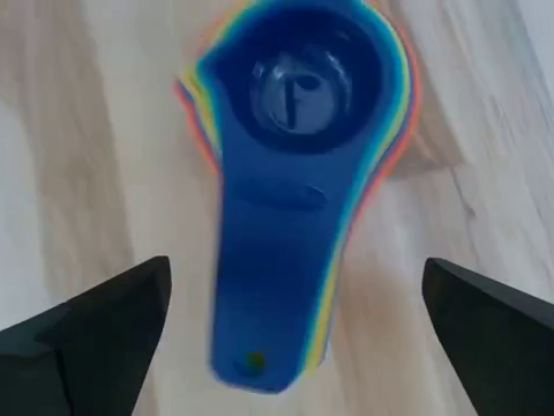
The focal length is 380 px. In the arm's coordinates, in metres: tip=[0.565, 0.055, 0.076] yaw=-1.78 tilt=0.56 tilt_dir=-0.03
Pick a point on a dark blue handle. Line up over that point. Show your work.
Dark blue handle: pixel (277, 266)
Where the gripper would land: (303, 275)
Gap right in the picture ≈ -0.008 m
Gap up in the picture ≈ 0.002 m
Picture right, in the arm's axes = (cos(yaw), sin(yaw)) = (cos(-1.78), sin(-1.78)) = (-0.208, -0.978)
Picture up, in the arm's axes = (-sin(yaw), cos(yaw)) = (0.978, -0.208)
Move = gap right × picture right + gap up × picture up = -0.008 × (-0.208, -0.978) + 0.002 × (0.978, -0.208) = (0.004, 0.007) m
New position = tip + move = (0.565, 0.055) + (0.004, 0.007) = (0.569, 0.062) m
Length of the move = √(0.004² + 0.007²) = 0.008 m
Lined up already (within 0.02 m)? 0.008 < 0.02, so yes
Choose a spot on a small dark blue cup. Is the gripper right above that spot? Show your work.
Small dark blue cup: pixel (301, 94)
Where the gripper would land: (303, 275)
Gap right in the picture ≈ 0.001 m
Gap up in the picture ≈ 0.057 m
Picture right, in the arm's axes = (cos(yaw), sin(yaw)) = (cos(-1.78), sin(-1.78)) = (-0.208, -0.978)
Picture up, in the arm's axes = (-sin(yaw), cos(yaw)) = (0.978, -0.208)
Move = gap right × picture right + gap up × picture up = 0.001 × (-0.208, -0.978) + 0.057 × (0.978, -0.208) = (0.056, -0.013) m
New position = tip + move = (0.565, 0.055) + (0.056, -0.013) = (0.621, 0.042) m
Length of the move = √(0.056² + (-0.013)²) = 0.057 m
Lined up (within 0.02 m)? 0.057 ≥ 0.02, so no
